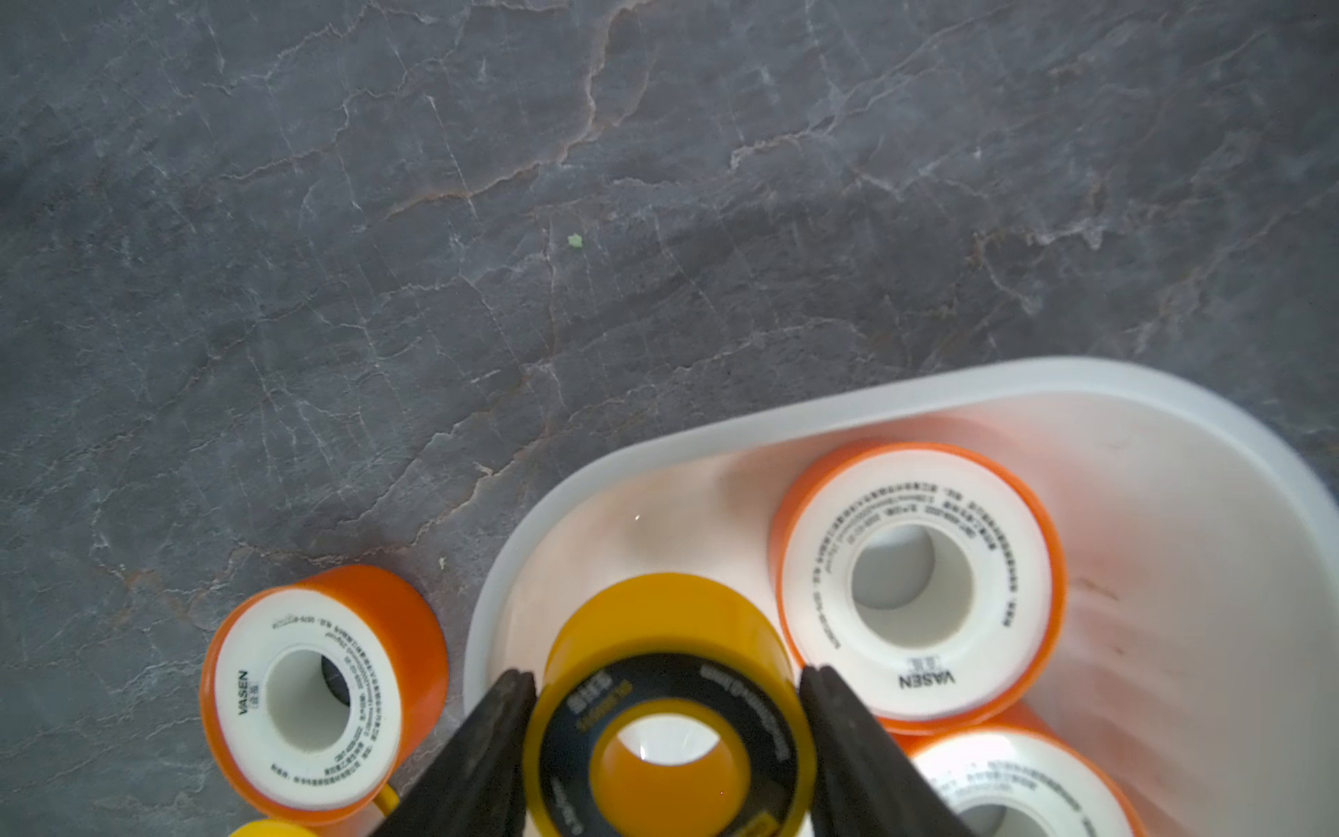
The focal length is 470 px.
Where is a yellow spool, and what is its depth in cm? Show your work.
Position in the image: (667, 646)
Edges: (536, 705), (799, 705)
Size in pixels = 799 - 536 = 263 px
True size ~ 4.6 cm
Depth = focal length * true size / size in pixels = 470 * 4.6 / 263 = 8.2 cm
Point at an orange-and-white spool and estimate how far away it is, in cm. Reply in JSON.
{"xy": [309, 751], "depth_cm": 15.1}
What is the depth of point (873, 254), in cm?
14.8
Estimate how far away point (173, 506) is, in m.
0.180
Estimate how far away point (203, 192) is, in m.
0.175
